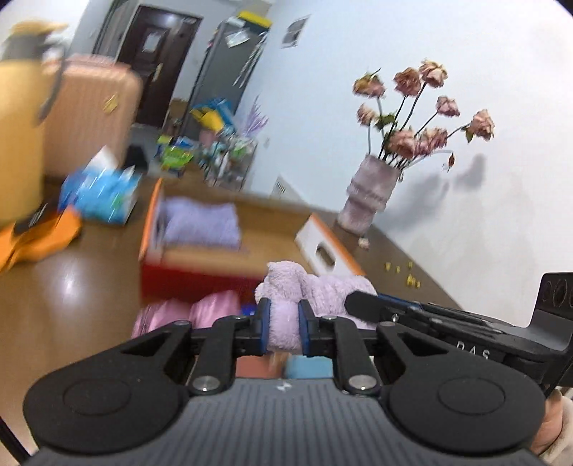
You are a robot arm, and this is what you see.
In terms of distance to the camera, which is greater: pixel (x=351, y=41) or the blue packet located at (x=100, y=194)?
pixel (x=351, y=41)
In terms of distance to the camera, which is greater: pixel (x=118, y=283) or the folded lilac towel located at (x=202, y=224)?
folded lilac towel located at (x=202, y=224)
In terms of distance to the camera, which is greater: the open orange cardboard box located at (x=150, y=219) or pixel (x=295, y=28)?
pixel (x=295, y=28)
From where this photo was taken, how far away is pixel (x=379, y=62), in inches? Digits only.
40.4
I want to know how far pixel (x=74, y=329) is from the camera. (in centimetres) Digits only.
20.5
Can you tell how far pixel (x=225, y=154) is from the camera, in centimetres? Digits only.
208.1
